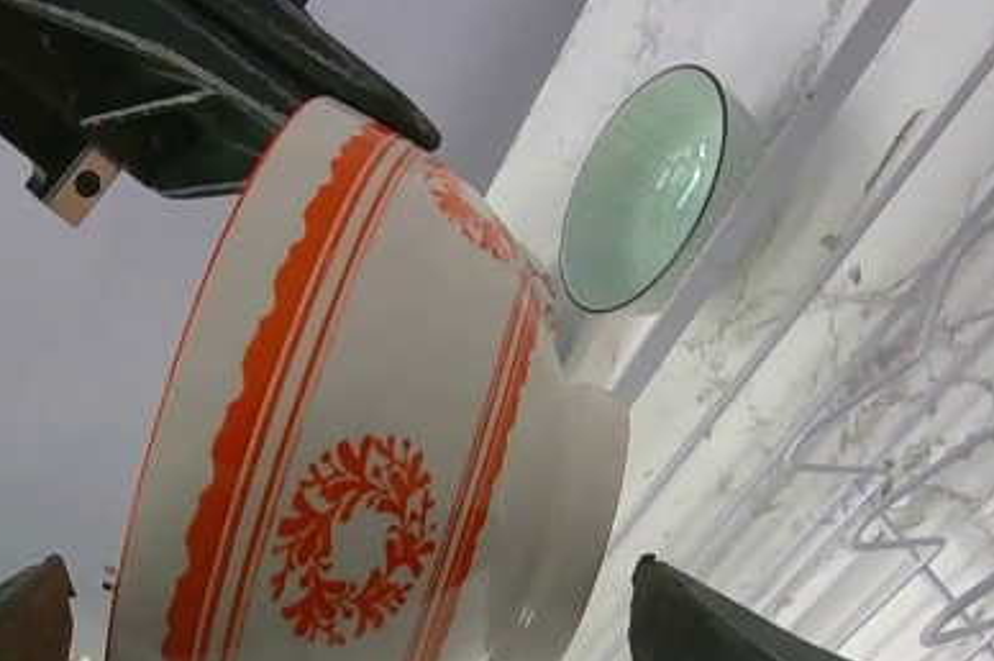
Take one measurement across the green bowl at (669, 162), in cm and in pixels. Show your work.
Actual span ≈ 10.9 cm
Edge pixels: (577, 303), (722, 86)
Span in pixels = sqrt((722 - 577)^2 + (303 - 86)^2) = 261 px
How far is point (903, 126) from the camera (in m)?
0.386
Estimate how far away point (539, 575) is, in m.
0.145
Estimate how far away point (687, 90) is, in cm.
43.8
